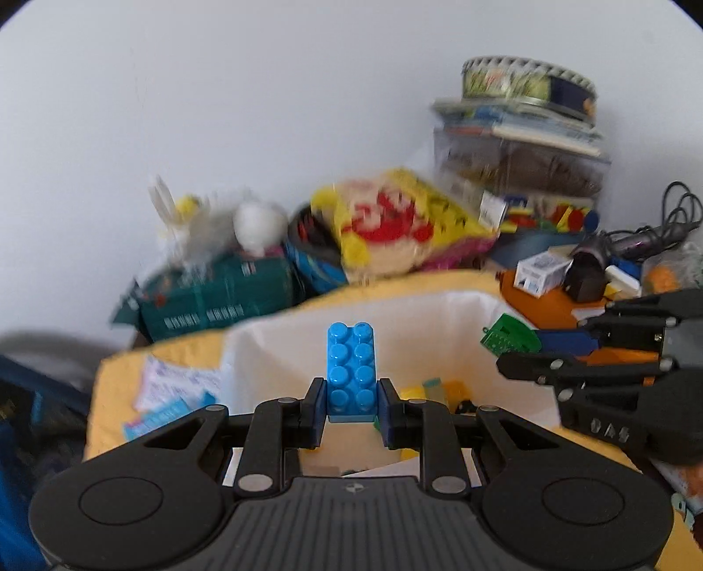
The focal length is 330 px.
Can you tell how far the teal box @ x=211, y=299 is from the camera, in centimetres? Estimated at 47.8cm.
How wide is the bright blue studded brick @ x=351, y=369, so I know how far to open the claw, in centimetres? That'd be about 2.1cm.
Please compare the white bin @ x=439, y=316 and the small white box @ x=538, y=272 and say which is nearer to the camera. Should be the white bin.
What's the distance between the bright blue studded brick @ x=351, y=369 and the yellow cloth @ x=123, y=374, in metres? About 0.383m, straight-line.
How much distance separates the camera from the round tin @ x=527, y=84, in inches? About 13.5in from the camera.
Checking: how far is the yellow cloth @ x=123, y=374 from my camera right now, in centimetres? The yellow cloth @ x=123, y=374 sits about 36.1cm away.
